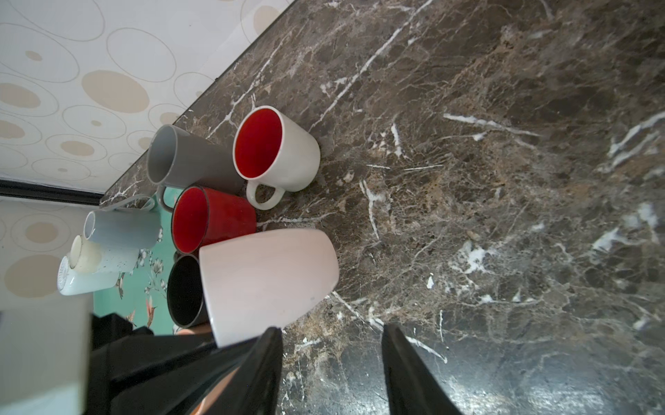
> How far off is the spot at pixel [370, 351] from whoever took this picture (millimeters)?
257 millimeters.
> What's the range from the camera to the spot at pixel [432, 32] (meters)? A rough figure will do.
0.27 meters.
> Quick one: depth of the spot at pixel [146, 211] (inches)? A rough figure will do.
20 inches.
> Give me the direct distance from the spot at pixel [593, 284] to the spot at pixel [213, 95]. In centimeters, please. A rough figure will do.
60 centimeters.
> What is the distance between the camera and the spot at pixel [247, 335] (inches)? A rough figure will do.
6 inches.
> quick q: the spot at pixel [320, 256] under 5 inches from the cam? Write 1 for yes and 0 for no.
0
